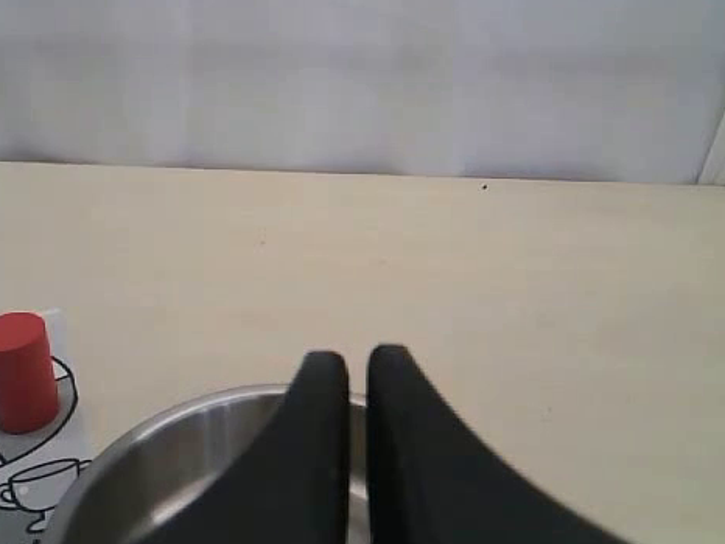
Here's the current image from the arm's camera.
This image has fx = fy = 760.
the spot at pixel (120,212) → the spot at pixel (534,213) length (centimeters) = 34.8
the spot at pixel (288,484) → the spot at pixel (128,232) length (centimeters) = 55.1
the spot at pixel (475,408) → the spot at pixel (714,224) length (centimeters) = 33.4
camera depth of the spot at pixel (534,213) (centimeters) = 65.8
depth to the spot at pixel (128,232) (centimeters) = 59.8
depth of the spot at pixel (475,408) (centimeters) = 44.2
